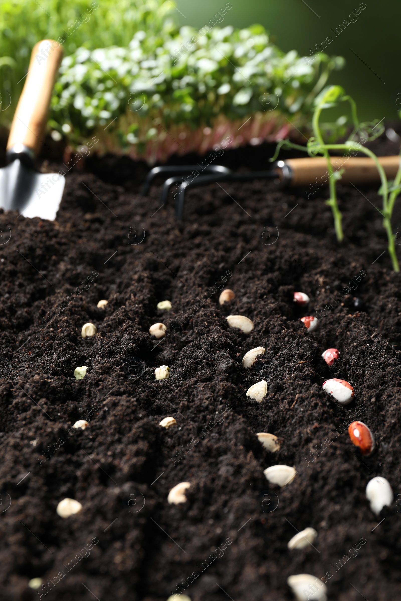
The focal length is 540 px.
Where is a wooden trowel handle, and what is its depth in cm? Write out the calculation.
Location: (36, 96)
Edge pixels: (24, 145), (50, 39)
Size in the image = √((50 - 24)² + (145 - 39)²) = 109 px
Actual size ≈ 9.2 cm
Depth = focal length × actual size / size in the image = 540 × 9.2 / 109 = 45.6 cm
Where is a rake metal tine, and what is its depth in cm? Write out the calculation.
Location: (219, 178)
Edge pixels: (178, 197), (275, 169)
Size in the image = √((275 - 178)² + (197 - 169)²) = 101 px
Actual size ≈ 8.3 cm
Depth = focal length × actual size / size in the image = 540 × 8.3 / 101 = 44.4 cm
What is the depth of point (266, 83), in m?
0.501
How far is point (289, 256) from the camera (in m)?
0.384
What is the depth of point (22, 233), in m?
0.387
